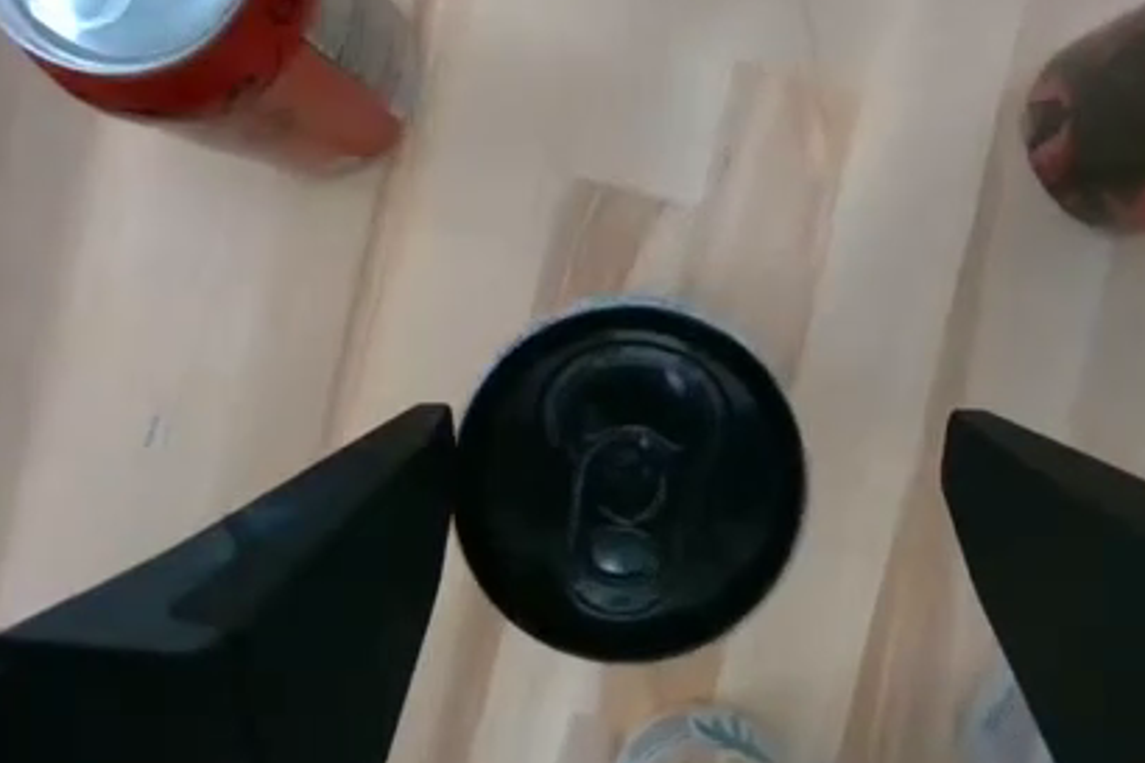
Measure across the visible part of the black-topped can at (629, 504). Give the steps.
Physical span ≈ 5.0 cm
Opposite edges: (629, 306), (629, 660)
Span in pixels = 660 − 306 = 354 px
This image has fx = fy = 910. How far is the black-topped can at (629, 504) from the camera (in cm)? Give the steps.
Depth = focal length × physical span / span in pixels = 910 × 5.0 / 354 = 12.9 cm
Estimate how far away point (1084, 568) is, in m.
0.08
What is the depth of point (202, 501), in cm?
28.9
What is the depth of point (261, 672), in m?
0.06
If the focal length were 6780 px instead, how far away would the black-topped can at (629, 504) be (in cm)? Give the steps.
Depth = focal length × physical span / span in pixels = 6780 × 5.0 / 354 = 95.8 cm
